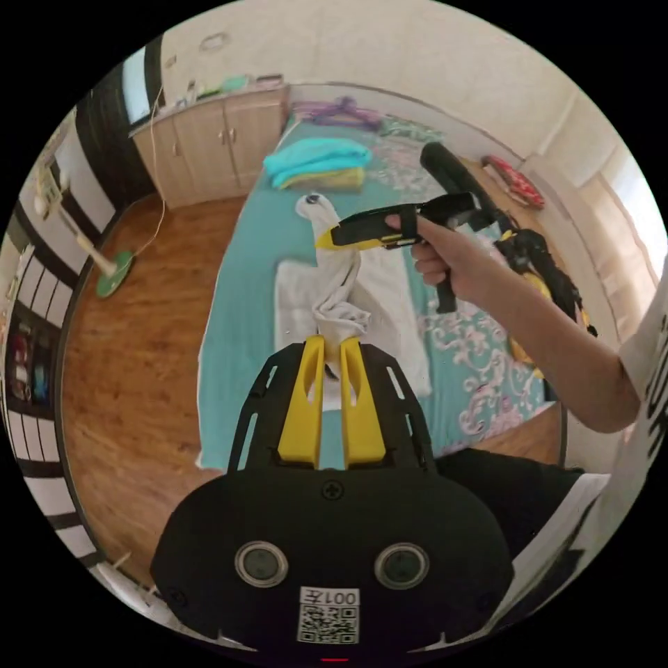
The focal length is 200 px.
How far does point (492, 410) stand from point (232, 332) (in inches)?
26.30

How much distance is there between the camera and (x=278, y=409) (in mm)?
75

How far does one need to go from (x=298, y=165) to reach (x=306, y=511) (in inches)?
30.69

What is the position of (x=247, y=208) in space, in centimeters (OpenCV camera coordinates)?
(-29.4, -43.3, 52.1)

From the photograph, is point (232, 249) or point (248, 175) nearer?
point (232, 249)

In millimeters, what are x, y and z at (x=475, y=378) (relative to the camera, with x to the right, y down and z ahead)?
(359, 100, 426)

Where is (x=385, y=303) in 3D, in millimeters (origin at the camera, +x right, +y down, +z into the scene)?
(114, -86, 449)

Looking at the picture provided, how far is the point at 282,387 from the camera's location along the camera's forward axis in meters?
0.085

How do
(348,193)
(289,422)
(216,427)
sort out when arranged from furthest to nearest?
(348,193)
(216,427)
(289,422)

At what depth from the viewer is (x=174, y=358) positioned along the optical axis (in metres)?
0.885

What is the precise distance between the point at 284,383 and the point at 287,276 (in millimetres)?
401

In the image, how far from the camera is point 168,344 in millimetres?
899

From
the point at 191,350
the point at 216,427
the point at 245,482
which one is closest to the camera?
the point at 245,482

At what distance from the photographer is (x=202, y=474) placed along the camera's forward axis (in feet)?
2.400

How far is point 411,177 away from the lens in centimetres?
73.6

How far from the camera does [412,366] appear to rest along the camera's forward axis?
16.15 inches

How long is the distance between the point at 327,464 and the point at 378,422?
1.074 ft

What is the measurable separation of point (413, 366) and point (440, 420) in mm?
139

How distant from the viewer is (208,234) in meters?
1.142

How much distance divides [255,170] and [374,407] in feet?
5.892

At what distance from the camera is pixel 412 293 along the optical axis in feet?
1.577

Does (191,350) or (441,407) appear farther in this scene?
(191,350)

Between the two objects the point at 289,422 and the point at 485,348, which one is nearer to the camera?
the point at 289,422
